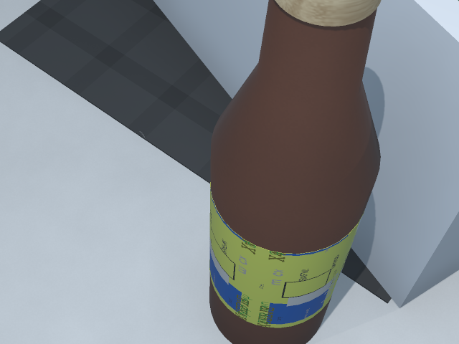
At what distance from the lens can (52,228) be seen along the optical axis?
1.266 ft

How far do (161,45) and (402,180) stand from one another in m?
0.211

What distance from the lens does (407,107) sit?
277 millimetres

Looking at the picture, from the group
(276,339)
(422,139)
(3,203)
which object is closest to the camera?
(422,139)

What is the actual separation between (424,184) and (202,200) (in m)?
0.143

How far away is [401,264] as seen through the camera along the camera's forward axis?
0.341 m

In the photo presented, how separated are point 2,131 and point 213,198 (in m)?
0.204

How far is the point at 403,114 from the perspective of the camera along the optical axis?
0.282 m

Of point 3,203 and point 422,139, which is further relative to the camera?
point 3,203

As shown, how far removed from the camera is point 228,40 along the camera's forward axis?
0.400 metres

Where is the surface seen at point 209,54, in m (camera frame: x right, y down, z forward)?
(-0.013, -0.072, 0.436)

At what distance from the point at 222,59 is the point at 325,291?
0.568ft

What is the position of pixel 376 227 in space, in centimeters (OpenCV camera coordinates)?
(7.2, 2.7, 34.7)

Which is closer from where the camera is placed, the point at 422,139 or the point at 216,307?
the point at 422,139

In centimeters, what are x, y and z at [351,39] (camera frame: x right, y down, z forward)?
(3.2, -3.5, 18.5)

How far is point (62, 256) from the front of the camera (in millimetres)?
377

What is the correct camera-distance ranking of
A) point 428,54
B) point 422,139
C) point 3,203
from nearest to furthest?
point 428,54
point 422,139
point 3,203

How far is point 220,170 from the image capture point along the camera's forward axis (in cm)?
24.1

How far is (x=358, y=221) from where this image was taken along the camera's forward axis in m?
0.262

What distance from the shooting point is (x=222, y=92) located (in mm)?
438

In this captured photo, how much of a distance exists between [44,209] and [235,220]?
17.6 cm

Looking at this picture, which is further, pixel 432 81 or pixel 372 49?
pixel 372 49

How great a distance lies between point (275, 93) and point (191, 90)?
23.6 cm
